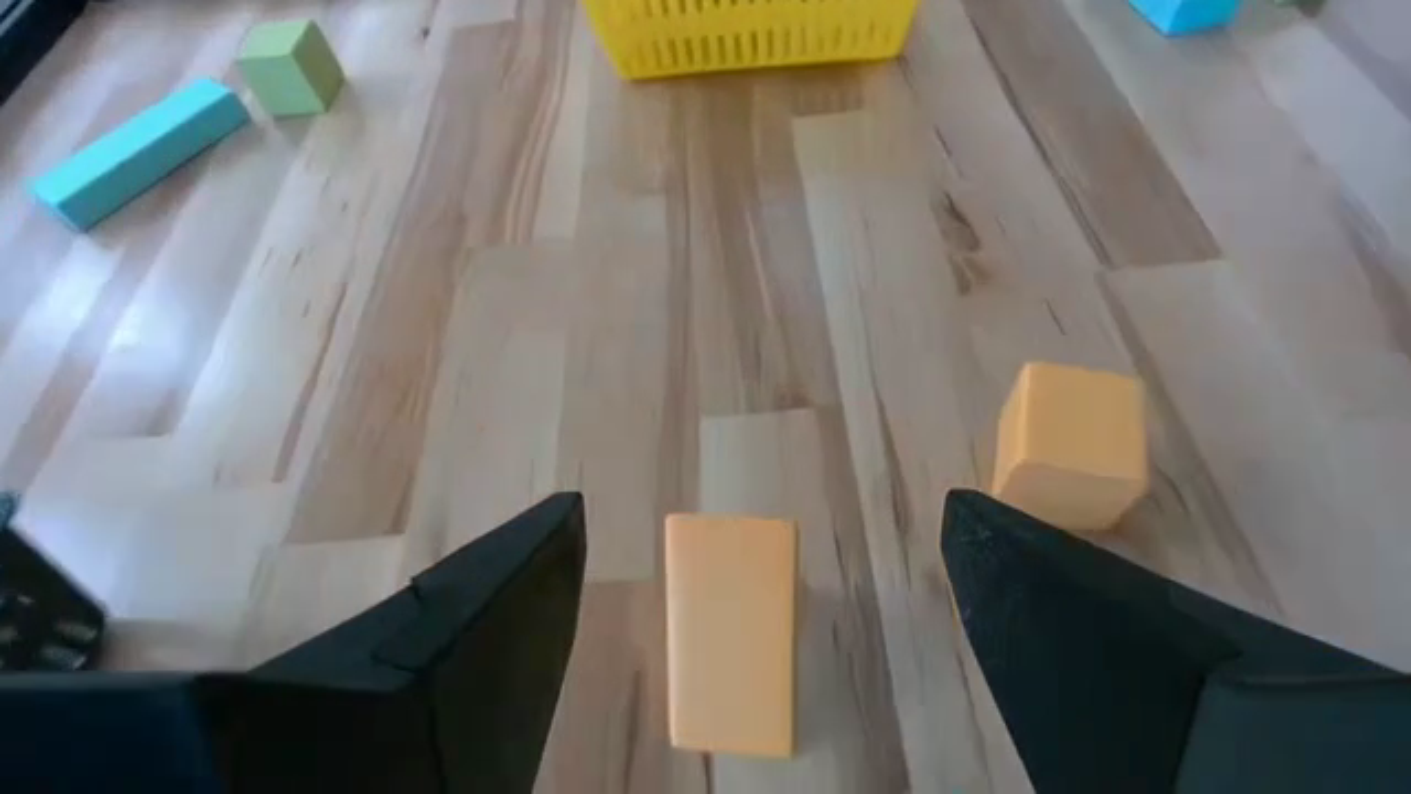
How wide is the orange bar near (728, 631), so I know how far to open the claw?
0.028 m

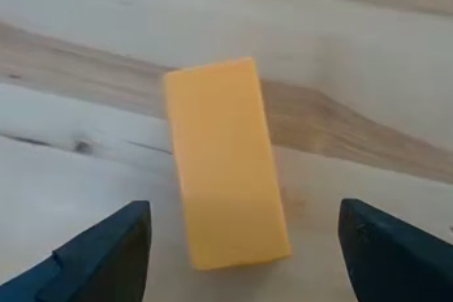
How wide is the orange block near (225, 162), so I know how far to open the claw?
0.029 m

